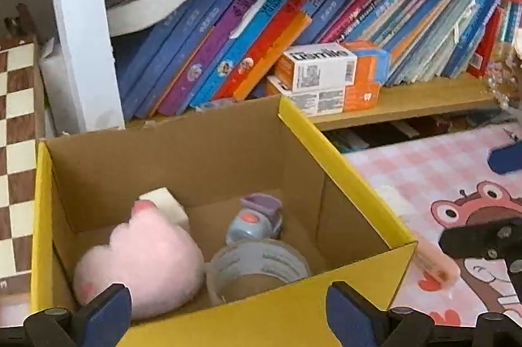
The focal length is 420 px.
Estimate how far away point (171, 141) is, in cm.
39.0
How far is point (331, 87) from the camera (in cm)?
50.0
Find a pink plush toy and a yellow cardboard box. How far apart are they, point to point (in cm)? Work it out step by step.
Pink plush toy: pixel (152, 256), depth ≈ 30.5 cm
Yellow cardboard box: pixel (211, 158), depth ≈ 41.7 cm
Gap across the image ≈ 9.0 cm
Depth gap = 41.7 - 30.5 = 11.2 cm
Distance = √(gap across the image² + depth gap²) = √(9.0² + 11.2²) = 14.4 cm
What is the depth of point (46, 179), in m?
0.32
